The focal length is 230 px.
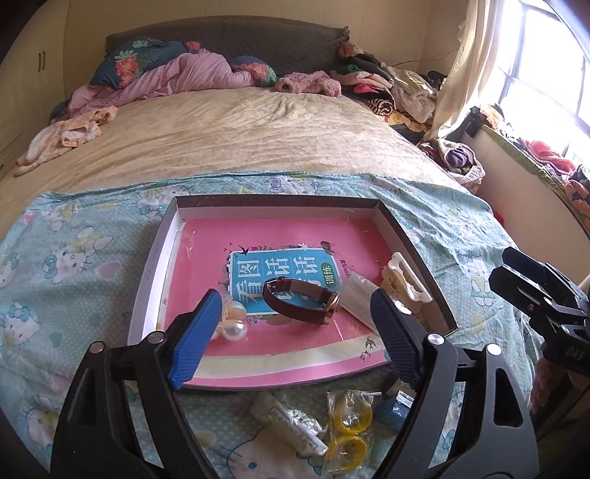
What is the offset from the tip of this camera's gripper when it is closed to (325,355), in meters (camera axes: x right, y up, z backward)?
(0.028, -0.074, -0.053)

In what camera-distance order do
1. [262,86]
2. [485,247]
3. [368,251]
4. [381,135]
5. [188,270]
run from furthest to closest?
[262,86] → [381,135] → [485,247] → [368,251] → [188,270]

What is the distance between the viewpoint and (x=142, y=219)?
26.9cm

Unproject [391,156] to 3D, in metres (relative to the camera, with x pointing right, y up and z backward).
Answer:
(0.290, 0.238, -0.613)

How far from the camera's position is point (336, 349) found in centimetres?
19.0

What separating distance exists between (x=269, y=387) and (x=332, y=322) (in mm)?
97

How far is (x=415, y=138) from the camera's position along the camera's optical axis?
1.447 m

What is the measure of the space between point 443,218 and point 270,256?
14.36 inches

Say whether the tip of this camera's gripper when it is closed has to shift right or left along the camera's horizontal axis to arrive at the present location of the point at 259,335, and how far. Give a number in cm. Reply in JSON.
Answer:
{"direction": "left", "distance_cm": 3.2}

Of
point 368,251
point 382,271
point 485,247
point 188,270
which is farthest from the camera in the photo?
point 485,247

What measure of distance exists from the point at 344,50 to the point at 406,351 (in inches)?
82.33

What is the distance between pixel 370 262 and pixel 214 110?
0.762m

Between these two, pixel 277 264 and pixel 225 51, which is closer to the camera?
pixel 277 264

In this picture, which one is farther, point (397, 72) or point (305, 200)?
point (397, 72)

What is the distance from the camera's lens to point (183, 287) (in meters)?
0.214

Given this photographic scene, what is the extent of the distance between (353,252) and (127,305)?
0.276 m

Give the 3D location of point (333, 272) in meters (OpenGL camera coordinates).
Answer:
(0.044, -0.043, -0.255)

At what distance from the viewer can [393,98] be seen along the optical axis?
1314 millimetres

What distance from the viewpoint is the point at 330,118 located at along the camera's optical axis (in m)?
0.806

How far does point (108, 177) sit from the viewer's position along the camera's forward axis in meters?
0.337

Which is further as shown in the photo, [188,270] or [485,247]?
[485,247]

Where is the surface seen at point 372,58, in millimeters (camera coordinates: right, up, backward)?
(657, 1485, -1395)

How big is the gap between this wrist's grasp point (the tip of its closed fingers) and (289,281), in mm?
96

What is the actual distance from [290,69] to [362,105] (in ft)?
2.224

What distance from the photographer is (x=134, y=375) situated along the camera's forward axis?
5.1 centimetres

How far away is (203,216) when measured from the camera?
28.8cm

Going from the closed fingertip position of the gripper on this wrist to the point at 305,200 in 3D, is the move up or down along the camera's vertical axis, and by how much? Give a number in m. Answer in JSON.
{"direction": "up", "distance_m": 0.082}
